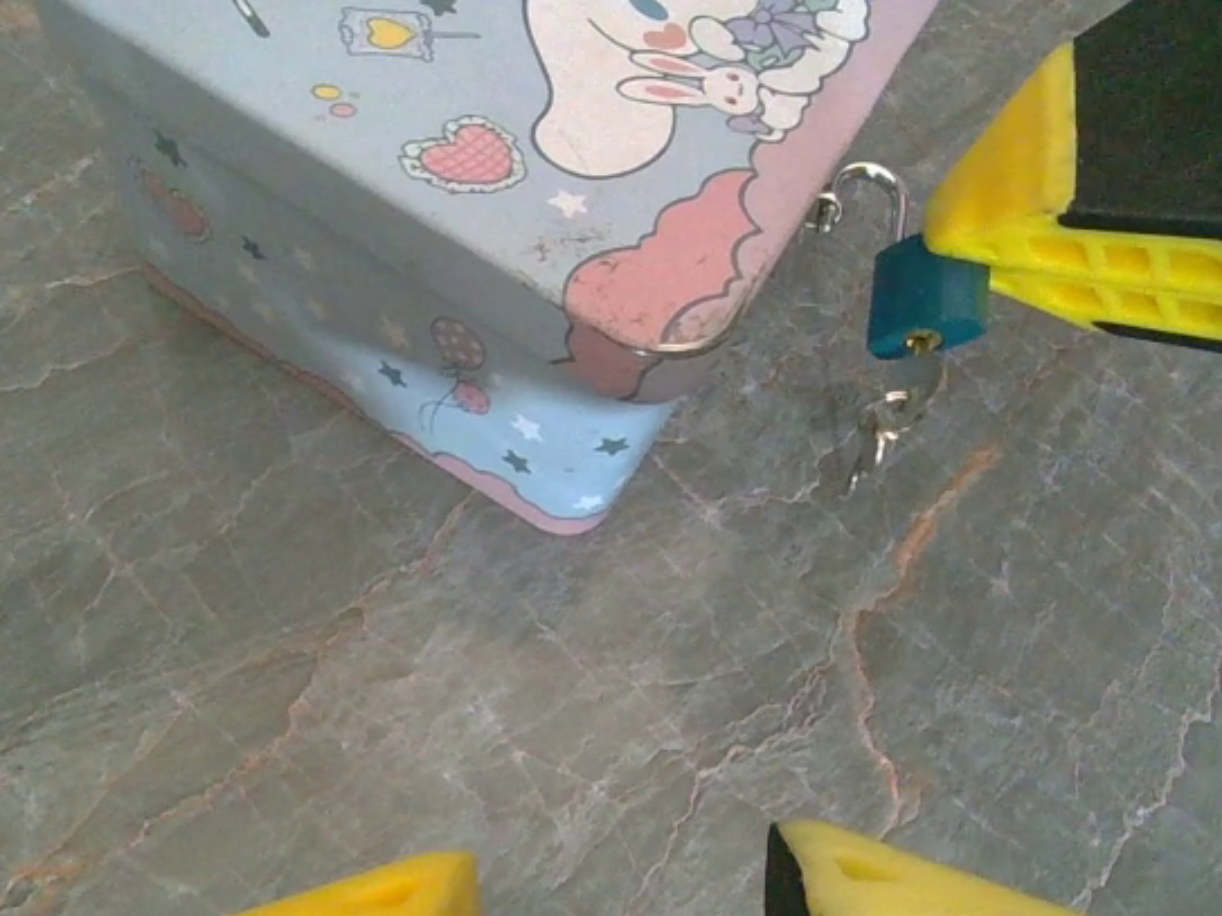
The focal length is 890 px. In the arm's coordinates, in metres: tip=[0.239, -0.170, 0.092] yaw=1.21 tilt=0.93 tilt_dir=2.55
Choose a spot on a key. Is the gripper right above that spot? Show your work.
Key: at (885, 428)
Where the gripper would land: (502, 910)
Error right in the picture ≈ 0.096 m
Error up in the picture ≈ 0.119 m
Picture right, in the arm's axes = (cos(yaw), sin(yaw)) = (cos(1.21), sin(1.21)) = (0.353, 0.936)
Picture up, in the arm's axes = (-sin(yaw), cos(yaw)) = (-0.936, 0.353)
Move = error right · picture right + error up · picture up = 0.096 · (0.353, 0.936) + 0.119 · (-0.936, 0.353) = (-0.077, 0.132) m
Goal = tip + move = (0.239, -0.170) + (-0.077, 0.132) = (0.162, -0.038) m
Length of the move = √((-0.077)² + 0.132²) = 0.153 m
Lined up (within 0.02 m)? 0.153 ≥ 0.02, so no
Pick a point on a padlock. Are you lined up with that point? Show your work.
Padlock: at (923, 298)
Where the gripper would land: (502, 910)
Error right in the picture ≈ 0.075 m
Error up in the picture ≈ 0.116 m
Picture right, in the arm's axes = (cos(yaw), sin(yaw)) = (cos(1.21), sin(1.21)) = (0.353, 0.936)
Picture up, in the arm's axes = (-sin(yaw), cos(yaw)) = (-0.936, 0.353)
Move = error right · picture right + error up · picture up = 0.075 · (0.353, 0.936) + 0.116 · (-0.936, 0.353) = (-0.082, 0.111) m
Goal = tip + move = (0.239, -0.170) + (-0.082, 0.111) = (0.157, -0.059) m
Length of the move = √((-0.082)² + 0.111²) = 0.138 m
Lined up (within 0.02 m)? 0.138 ≥ 0.02, so no
